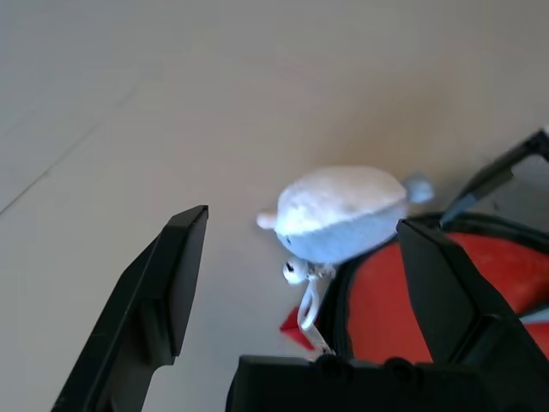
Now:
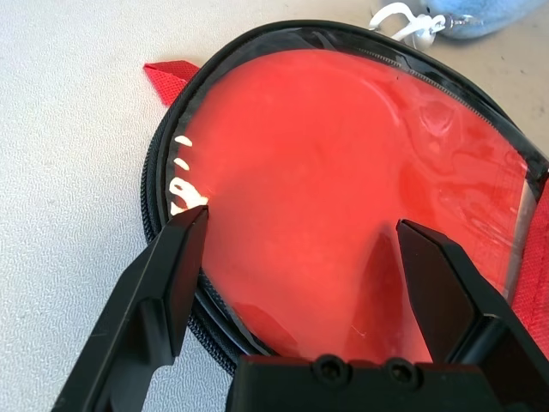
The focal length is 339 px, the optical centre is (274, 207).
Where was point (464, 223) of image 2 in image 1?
out of view
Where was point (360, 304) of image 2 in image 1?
out of view
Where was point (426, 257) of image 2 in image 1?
on the gripper
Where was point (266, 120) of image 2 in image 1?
hidden
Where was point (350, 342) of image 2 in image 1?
out of view
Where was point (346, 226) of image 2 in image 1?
out of view
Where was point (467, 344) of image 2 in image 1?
on the gripper
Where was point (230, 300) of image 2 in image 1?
out of view
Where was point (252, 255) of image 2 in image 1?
out of view
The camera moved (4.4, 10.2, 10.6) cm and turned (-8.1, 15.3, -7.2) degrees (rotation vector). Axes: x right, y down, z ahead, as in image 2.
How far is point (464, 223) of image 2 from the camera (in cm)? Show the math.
In image 1: out of view, so can't triangulate
Depth ≈ 15.0 cm
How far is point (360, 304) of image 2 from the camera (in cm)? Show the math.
In image 1: out of view, so can't triangulate
Depth ≈ 12.9 cm
